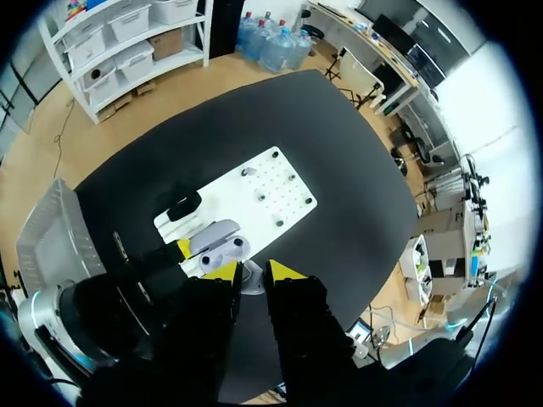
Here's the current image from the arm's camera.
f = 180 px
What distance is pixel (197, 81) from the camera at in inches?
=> 49.5
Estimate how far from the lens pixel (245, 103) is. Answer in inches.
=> 15.8
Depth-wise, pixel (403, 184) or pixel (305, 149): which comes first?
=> pixel (305, 149)
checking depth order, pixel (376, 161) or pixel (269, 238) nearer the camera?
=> pixel (269, 238)
